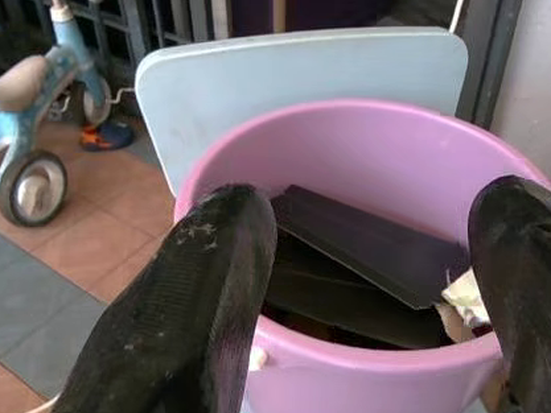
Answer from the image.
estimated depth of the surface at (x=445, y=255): 0.540 m.
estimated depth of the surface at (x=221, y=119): 0.589 m.
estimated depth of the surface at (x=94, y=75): 1.522 m.
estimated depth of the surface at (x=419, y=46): 0.592 m.
